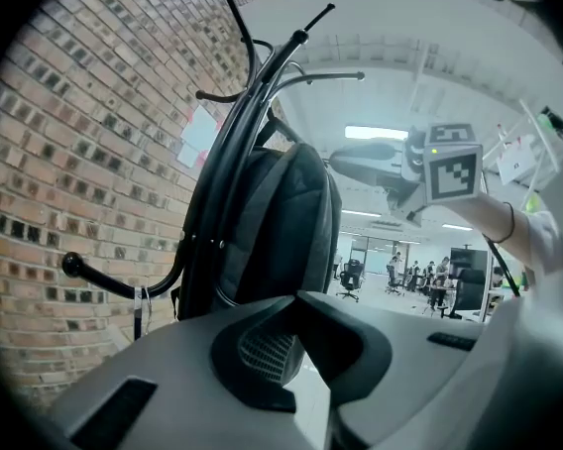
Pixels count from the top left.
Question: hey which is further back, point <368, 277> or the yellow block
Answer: I don't see the yellow block anywhere in the frame.

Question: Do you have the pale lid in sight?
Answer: No

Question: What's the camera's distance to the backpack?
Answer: Approx. 187mm

